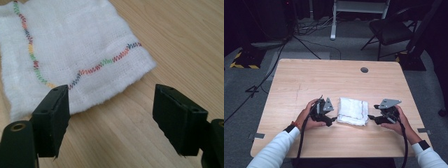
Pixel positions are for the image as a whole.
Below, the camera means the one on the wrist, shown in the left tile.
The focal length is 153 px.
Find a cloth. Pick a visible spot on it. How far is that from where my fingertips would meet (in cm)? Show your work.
Where the fingertips would meet: pixel (110, 92), depth ≈ 11.2 cm
Cloth: pixel (69, 52), depth ≈ 14.3 cm
Forward = object depth − fingertip depth = 14.3 − 11.2 = 3.1 cm
Right of the fingertips ≈ -3.6 cm
Down from the fingertips ≈ -3.6 cm
Distance = √(forward² + right² + down²) = √(3.1² + (-3.6)² + (-3.6)²) = 6.0 cm
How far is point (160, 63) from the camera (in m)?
0.18
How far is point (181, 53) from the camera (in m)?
0.19
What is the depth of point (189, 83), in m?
0.17
